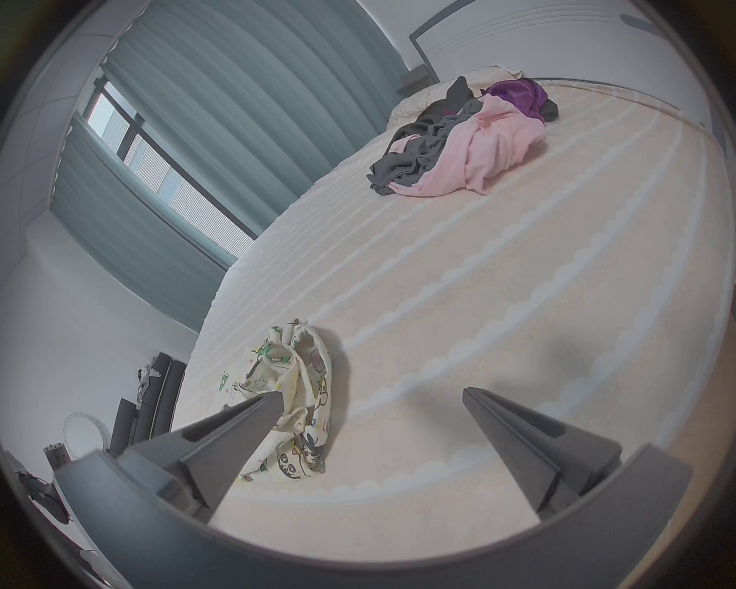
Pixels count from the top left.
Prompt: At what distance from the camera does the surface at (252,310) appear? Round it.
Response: 19 inches

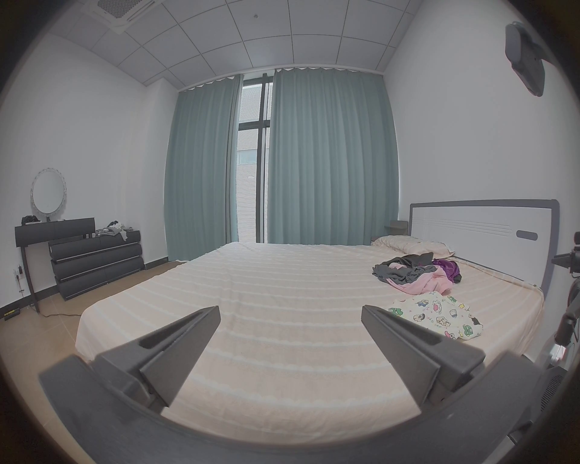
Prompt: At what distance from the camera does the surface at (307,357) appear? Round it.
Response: 11 inches

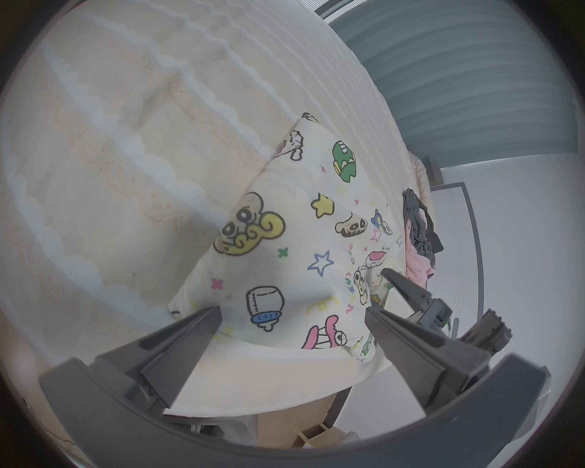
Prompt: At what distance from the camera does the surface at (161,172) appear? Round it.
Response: 3 inches

